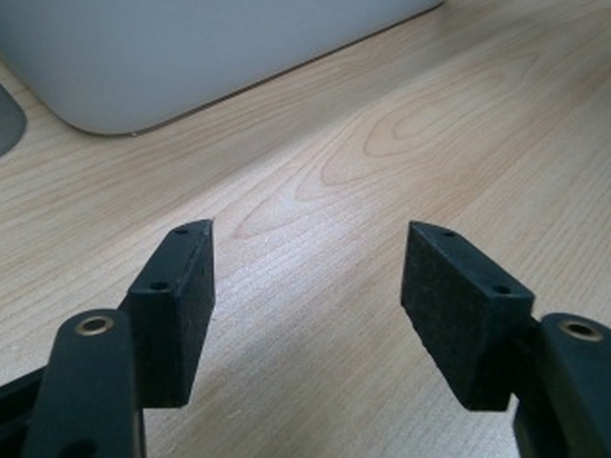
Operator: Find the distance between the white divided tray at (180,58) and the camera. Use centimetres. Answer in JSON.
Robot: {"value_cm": 15.7}
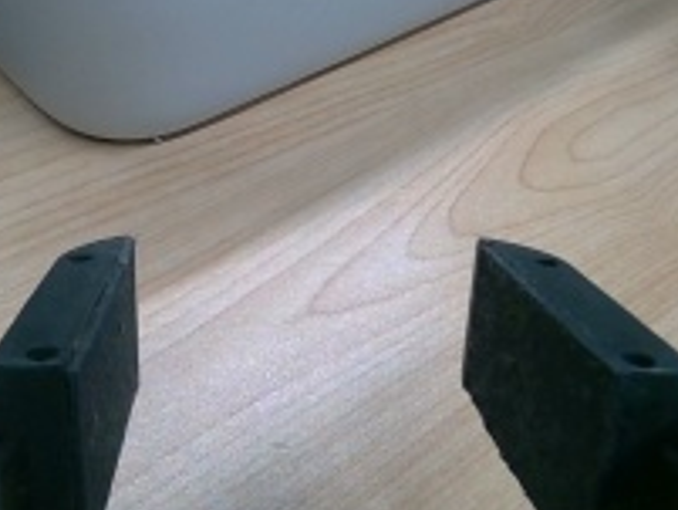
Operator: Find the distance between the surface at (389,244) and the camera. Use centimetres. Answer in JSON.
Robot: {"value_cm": 18.0}
